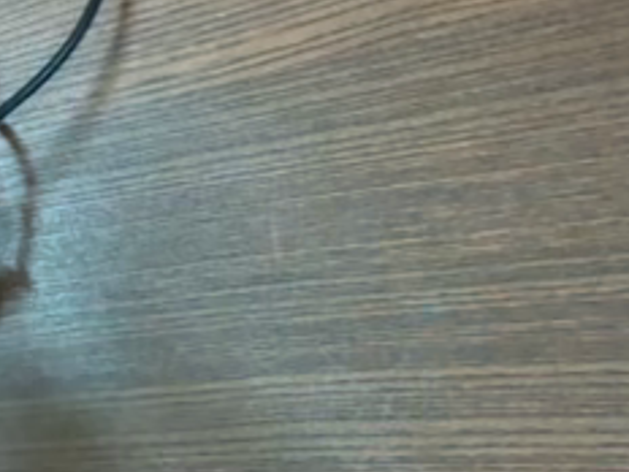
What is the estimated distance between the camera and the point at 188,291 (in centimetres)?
24.6

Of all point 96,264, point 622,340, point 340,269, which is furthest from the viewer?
point 96,264

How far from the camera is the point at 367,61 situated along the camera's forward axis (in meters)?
0.238

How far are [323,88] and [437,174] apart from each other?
0.040m

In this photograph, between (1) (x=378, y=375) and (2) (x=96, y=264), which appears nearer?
(1) (x=378, y=375)

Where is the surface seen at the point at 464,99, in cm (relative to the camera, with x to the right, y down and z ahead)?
(3.8, -3.5, 22.8)

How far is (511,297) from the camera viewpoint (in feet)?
0.714

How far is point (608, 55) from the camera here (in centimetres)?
21.8

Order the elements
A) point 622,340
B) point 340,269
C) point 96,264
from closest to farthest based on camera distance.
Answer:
point 622,340 → point 340,269 → point 96,264

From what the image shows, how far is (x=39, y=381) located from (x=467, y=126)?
0.144 m

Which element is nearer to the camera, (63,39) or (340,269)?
(340,269)

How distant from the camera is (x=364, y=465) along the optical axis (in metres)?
0.223

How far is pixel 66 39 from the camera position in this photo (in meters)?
0.271

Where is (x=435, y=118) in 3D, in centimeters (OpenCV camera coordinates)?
(3.0, -3.0, 23.0)

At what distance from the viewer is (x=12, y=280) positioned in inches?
10.45

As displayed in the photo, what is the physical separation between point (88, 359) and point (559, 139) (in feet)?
0.469

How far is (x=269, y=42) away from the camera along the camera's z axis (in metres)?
0.248

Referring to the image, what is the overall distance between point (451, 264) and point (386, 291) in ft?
0.058

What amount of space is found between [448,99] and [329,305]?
6.1cm

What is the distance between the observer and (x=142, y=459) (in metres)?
0.243

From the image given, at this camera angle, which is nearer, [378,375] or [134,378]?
[378,375]

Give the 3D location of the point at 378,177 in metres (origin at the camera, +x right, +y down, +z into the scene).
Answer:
(0.016, -0.015, 0.232)

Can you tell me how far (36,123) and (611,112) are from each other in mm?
166
